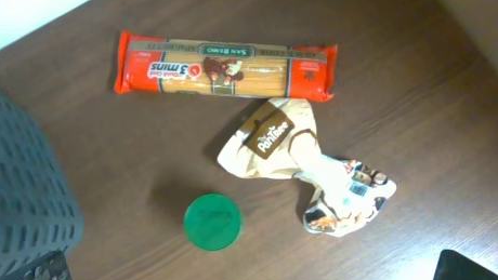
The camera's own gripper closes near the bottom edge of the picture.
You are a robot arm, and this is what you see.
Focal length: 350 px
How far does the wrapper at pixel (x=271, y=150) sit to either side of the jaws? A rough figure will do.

right by 20 millimeters

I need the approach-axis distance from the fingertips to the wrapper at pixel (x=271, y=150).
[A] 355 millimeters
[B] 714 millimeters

A

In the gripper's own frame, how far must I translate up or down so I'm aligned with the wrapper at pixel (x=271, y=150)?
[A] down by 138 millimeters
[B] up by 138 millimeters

A

